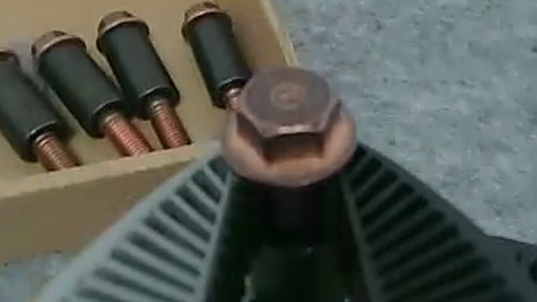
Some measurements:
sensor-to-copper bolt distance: 4.5 in
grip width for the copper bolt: 0.8 in
